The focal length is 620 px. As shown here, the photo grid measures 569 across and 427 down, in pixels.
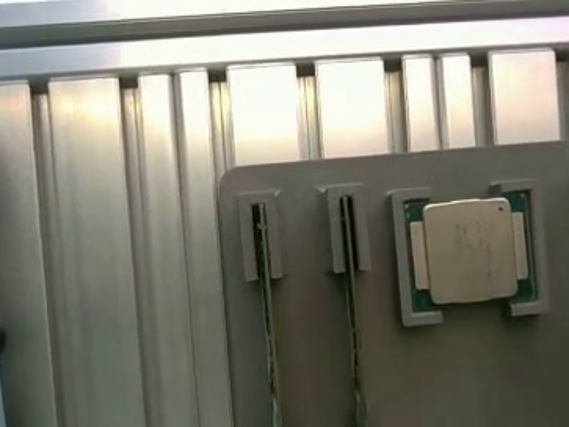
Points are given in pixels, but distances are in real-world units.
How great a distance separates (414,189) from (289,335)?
0.280ft

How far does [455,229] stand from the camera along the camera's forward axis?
260mm

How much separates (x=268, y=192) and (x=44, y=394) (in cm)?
13.7

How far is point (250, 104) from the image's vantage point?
286 millimetres

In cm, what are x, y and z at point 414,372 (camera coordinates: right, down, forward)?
(5.8, 7.1, 26.9)

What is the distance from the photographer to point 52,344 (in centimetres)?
27.7

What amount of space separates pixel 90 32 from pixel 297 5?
0.10 meters

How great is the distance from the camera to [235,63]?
0.29 meters

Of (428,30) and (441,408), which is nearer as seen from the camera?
(441,408)

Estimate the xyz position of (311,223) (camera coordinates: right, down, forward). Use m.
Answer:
(0.012, 0.005, 0.274)

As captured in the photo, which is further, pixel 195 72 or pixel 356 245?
pixel 195 72

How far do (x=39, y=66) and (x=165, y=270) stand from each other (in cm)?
10.7

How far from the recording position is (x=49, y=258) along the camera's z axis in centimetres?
28.1

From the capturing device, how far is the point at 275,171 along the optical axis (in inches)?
10.90

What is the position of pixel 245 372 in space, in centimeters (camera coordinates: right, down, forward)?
(-1.8, 7.1, 27.2)

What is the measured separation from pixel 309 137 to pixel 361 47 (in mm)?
47

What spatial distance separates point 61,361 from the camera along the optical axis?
0.908 feet

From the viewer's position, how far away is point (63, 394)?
27.6 centimetres

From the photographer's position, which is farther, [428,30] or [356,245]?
[428,30]

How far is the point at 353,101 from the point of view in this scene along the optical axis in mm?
287
